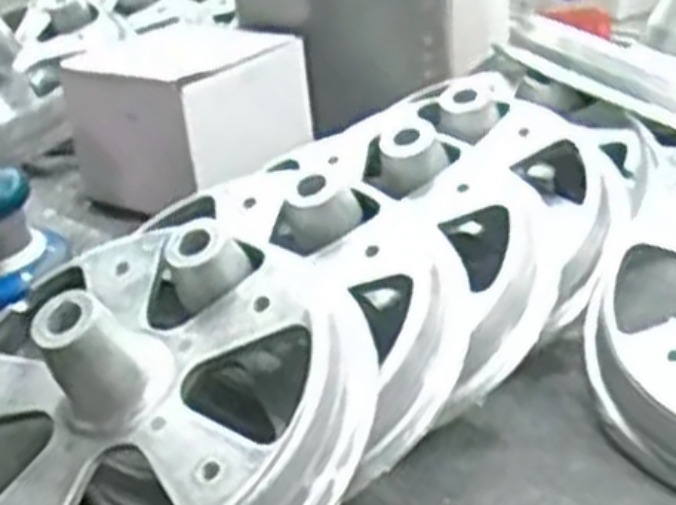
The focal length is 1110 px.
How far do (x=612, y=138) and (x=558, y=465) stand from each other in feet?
0.78

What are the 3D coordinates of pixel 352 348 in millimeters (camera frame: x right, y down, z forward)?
(6, 41, 478)

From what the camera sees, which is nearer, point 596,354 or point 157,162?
point 596,354

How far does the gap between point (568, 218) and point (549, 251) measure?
3.2 centimetres

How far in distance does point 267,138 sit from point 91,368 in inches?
14.68

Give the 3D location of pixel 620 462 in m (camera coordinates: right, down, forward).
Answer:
(0.130, 0.097, 0.511)

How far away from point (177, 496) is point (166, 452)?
0.076 ft

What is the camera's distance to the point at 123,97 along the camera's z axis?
75.6cm

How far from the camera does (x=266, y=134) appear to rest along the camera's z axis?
0.81 m

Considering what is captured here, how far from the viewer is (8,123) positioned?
0.87 metres

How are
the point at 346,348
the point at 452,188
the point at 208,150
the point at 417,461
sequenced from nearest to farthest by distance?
the point at 346,348
the point at 417,461
the point at 452,188
the point at 208,150

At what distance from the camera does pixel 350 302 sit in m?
0.51

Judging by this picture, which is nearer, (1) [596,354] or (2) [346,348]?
(2) [346,348]

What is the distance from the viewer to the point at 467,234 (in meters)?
0.62

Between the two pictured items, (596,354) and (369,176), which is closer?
(596,354)

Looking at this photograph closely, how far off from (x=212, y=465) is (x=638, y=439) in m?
0.20

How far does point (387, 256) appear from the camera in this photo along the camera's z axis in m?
0.53

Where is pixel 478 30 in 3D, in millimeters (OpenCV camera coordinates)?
(125, -198, 1013)

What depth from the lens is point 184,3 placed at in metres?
1.00

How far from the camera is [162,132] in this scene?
2.497 ft

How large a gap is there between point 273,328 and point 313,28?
39.3 cm

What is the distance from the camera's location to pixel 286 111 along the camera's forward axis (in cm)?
81.5

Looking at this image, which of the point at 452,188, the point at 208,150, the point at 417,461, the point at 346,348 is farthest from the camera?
the point at 208,150
